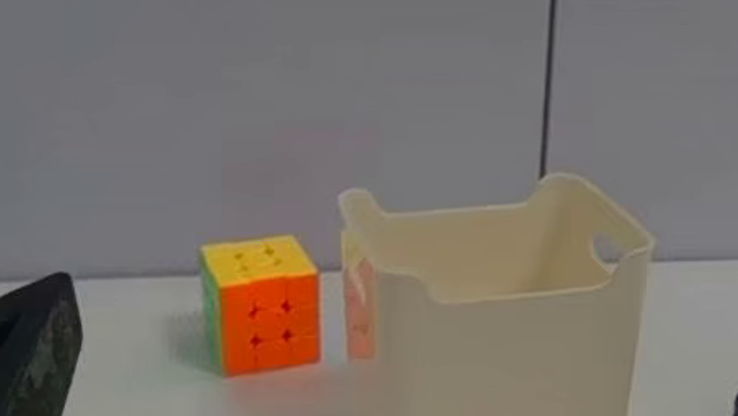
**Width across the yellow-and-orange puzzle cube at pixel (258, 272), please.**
0.061 meters, roughly.

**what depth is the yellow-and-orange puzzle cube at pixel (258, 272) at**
The depth is 0.576 meters.

